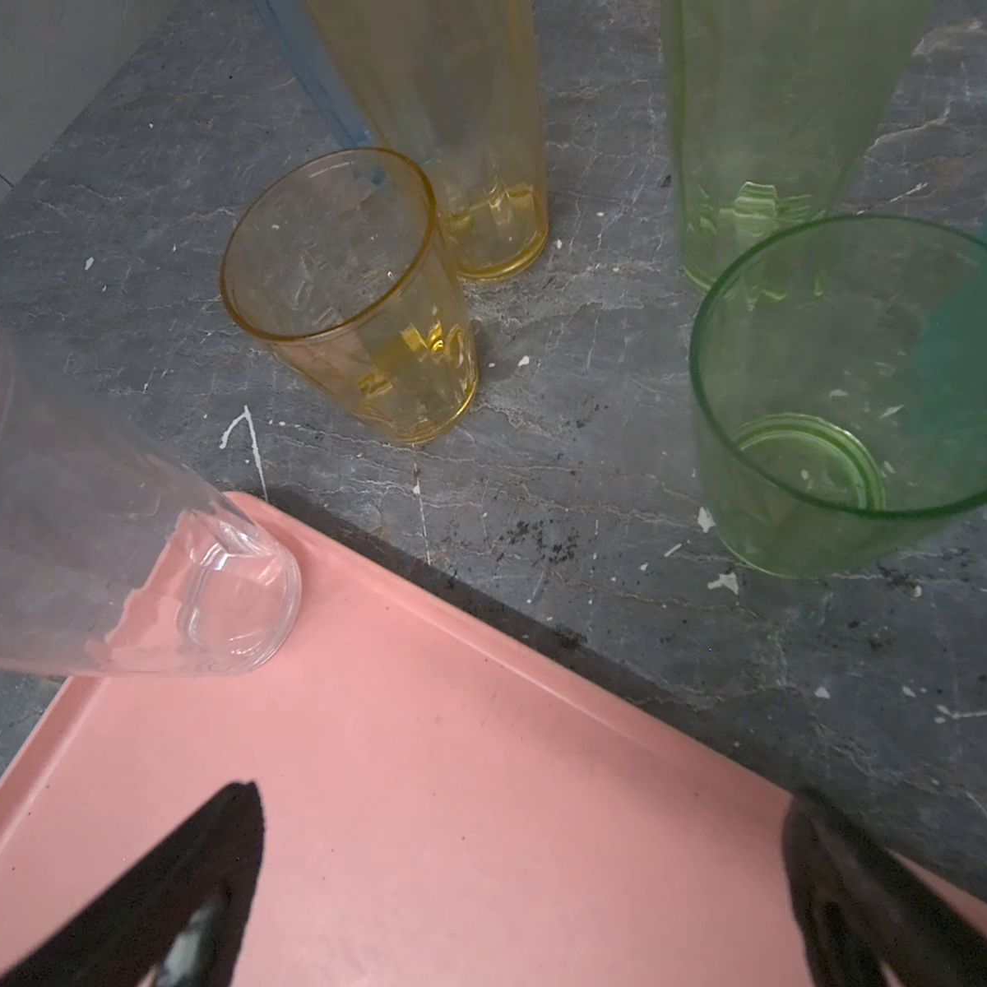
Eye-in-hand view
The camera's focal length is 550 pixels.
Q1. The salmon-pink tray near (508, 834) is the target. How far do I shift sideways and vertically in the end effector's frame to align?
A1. Move the gripper 2 millimetres left and 100 millimetres down.

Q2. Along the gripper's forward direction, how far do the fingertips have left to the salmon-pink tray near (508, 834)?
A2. Around 61 millimetres forward.

